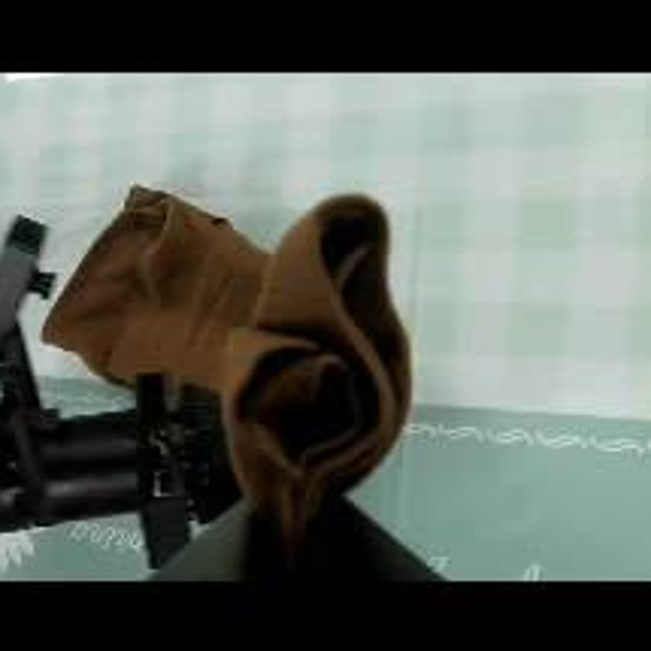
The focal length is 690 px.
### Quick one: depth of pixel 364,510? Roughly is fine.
Approximately 52 cm.

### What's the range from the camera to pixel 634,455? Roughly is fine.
Approximately 47 cm.

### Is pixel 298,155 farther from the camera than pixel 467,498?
Yes.

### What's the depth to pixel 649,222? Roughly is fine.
Approximately 49 cm.

